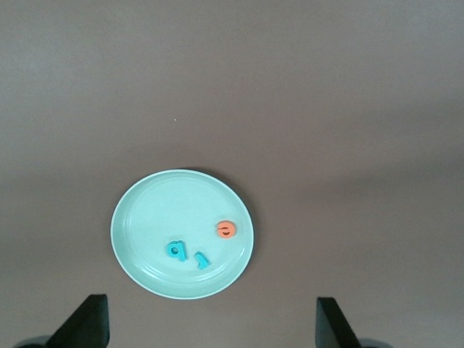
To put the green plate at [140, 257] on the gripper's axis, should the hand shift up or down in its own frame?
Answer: down
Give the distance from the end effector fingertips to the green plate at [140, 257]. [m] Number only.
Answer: 0.39
